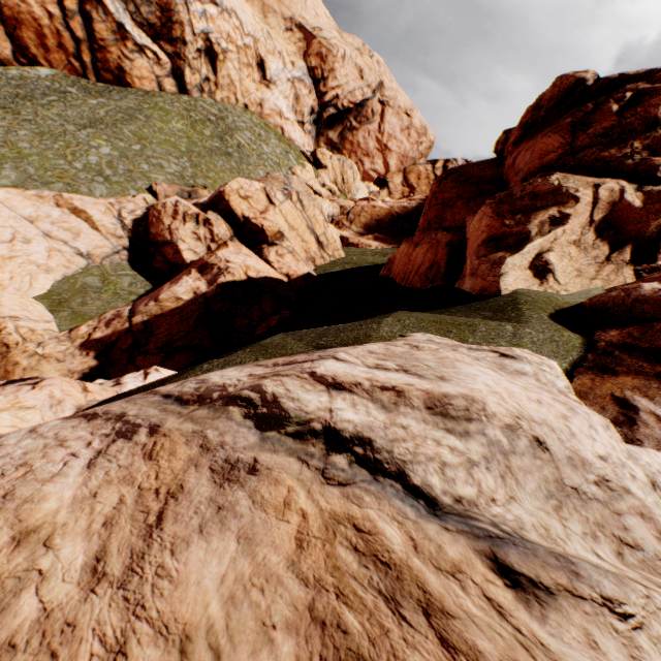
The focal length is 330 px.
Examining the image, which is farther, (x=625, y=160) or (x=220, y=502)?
(x=625, y=160)

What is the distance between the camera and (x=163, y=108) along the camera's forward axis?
35.0 metres

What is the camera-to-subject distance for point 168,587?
1.17m

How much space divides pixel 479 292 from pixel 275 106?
176ft

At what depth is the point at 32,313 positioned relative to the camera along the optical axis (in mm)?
16094

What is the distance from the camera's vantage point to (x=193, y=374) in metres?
4.86

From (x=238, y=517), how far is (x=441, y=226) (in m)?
15.6

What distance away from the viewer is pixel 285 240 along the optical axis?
2419 cm

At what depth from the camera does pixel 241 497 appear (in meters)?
1.67

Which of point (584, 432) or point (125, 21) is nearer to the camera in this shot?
point (584, 432)

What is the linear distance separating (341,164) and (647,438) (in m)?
54.6

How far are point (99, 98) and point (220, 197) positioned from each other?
23475mm

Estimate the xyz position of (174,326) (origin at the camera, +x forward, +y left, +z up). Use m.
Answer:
(15.80, 7.48, 0.17)

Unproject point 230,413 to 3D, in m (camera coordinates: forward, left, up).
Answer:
(2.33, 0.70, -0.59)

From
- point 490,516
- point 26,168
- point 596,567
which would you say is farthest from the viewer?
point 26,168

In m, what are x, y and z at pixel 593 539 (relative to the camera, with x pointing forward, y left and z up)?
(1.79, -1.42, -1.13)

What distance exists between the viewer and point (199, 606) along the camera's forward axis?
1098mm

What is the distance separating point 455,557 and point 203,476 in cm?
130

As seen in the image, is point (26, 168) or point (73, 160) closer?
point (26, 168)

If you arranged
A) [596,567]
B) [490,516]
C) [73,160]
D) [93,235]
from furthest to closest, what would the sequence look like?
1. [73,160]
2. [93,235]
3. [490,516]
4. [596,567]

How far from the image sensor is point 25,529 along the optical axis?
4.70ft

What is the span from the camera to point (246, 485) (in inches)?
68.6

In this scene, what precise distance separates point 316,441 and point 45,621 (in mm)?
1310
